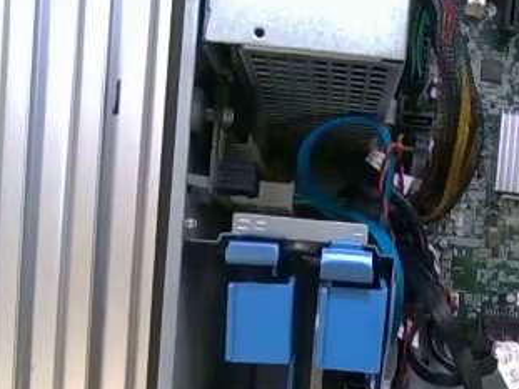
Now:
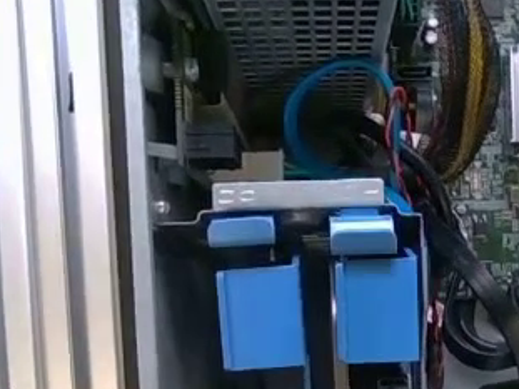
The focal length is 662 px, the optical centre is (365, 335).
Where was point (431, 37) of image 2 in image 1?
[435, 93]
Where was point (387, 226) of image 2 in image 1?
[367, 262]
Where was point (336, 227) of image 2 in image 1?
[326, 257]
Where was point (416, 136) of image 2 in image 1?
[408, 179]
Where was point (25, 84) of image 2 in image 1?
[78, 85]
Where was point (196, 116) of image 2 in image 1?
[227, 153]
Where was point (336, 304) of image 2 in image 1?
[319, 320]
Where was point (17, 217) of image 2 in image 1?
[56, 201]
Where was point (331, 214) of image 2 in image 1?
[324, 246]
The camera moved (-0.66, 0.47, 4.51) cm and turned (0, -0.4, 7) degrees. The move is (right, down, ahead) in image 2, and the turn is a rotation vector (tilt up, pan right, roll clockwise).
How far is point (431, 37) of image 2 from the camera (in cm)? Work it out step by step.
In image 1: (435, 93)
Lens distortion: small
Corrected for the turn = (435, 93) rotated by (0, 0.4, -7) degrees = (410, 86)
Parallax in y = 86 - 37 = 49 px
Pixels from centre = 86 - 335 = -249 px
Depth = (focal length * move down - pixels from centre * move ahead) / parallax = (662 * 0.47 - (-249) * 4.51) / 49 = (311.14 - (-1122.99)) / 49 = 1434.13 / 49 = 29.3 cm
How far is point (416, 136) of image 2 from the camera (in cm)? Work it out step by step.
In image 1: (408, 179)
Lens distortion: small
Corrected for the turn = (408, 179) rotated by (0, 0.4, -7) degrees = (393, 175)
Parallax in y = 175 - 136 = 39 px
Pixels from centre = 175 - 335 = -160 px
Depth = (focal length * move down - pixels from centre * move ahead) / parallax = (662 * 0.47 - (-160) * 4.51) / 39 = (311.14 - (-721.6)) / 39 = 1032.74 / 39 = 26.5 cm
